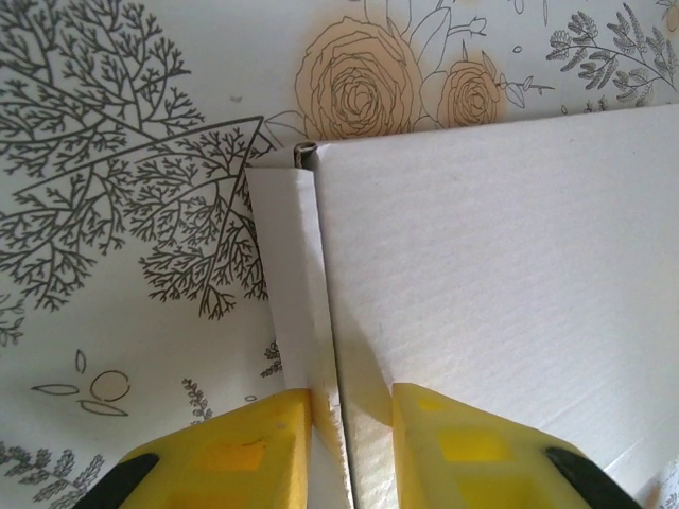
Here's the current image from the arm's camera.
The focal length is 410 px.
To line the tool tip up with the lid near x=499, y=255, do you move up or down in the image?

Up

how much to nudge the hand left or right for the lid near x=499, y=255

1.5 in right

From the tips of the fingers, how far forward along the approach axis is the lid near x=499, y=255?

~1.0 in

